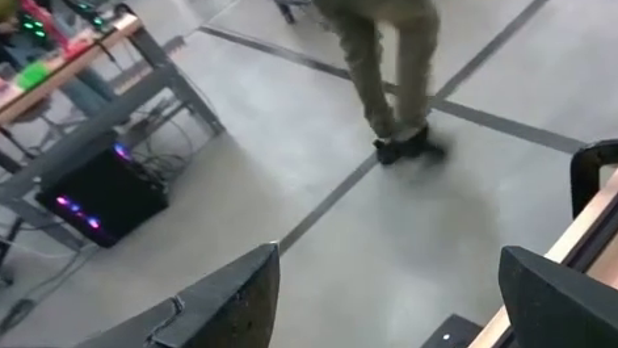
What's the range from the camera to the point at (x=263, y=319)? About 0.090 m from the camera.
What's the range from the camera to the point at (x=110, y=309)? About 2.278 m from the camera.
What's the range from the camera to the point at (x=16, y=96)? About 2.352 m from the camera.
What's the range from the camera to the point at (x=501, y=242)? About 1.418 m from the camera.
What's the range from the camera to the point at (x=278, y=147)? About 2.544 m from the camera.
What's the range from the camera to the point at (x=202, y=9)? About 4.777 m from the camera.
